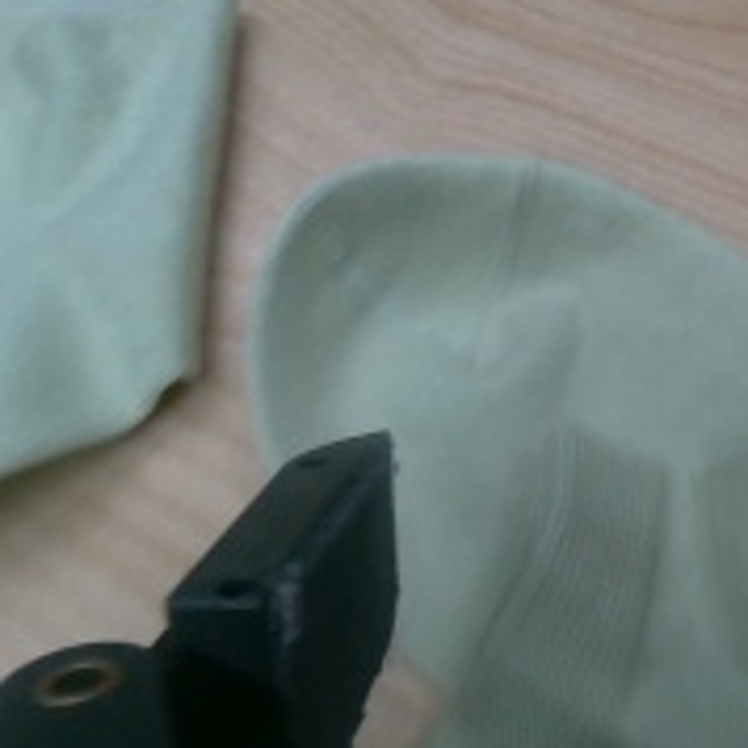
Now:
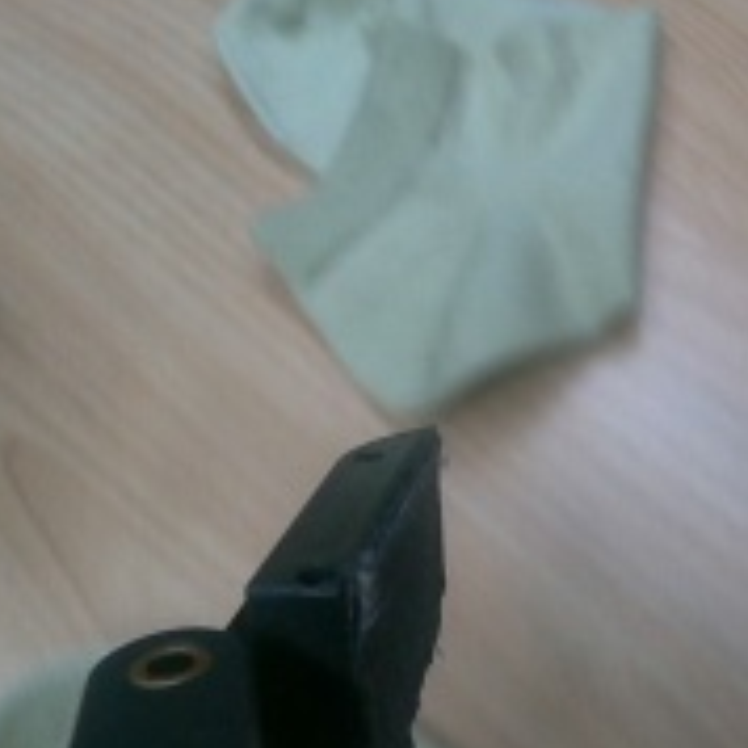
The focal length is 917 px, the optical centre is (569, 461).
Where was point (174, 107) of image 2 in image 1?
out of view
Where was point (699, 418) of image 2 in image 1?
hidden
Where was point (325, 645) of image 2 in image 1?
on the gripper
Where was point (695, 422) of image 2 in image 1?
hidden
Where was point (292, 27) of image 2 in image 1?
out of view
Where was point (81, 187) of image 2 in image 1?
out of view
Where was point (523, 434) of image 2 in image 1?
[52, 567]
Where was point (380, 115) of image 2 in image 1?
out of view
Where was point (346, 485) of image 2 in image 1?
on the gripper
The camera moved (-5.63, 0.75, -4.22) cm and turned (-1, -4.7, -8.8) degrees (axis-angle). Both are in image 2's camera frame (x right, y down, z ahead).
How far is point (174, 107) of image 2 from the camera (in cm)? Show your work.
Match in image 1: out of view, so can't triangulate
Depth ≈ 22.1 cm
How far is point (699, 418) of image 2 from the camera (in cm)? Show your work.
Match in image 1: hidden, so can't triangulate
Depth ≈ 18.0 cm
